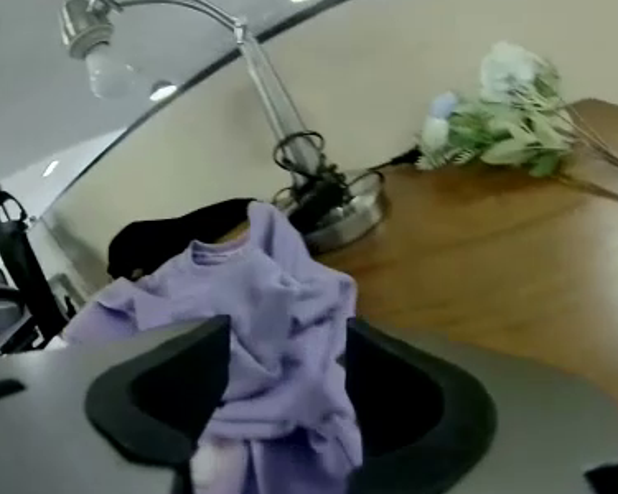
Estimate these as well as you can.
Going straight from the surface at (343, 200) to the surface at (104, 200) covers sixty-six centimetres.
Depth-wise, of the surface at (503, 269) and the surface at (104, 200), the nearer is the surface at (503, 269).
Checking the surface at (396, 177) against the surface at (486, 338), the one with less depth is the surface at (486, 338).
In this image, the depth of the surface at (406, 45) is roughly twenty-six centimetres.
The distance of the surface at (406, 45) from the surface at (434, 149) is about sixteen centimetres.
Seen from the camera, the surface at (434, 149) lies at a depth of twenty-six centimetres.
From the surface at (486, 338) to the surface at (503, 269) it is six centimetres.
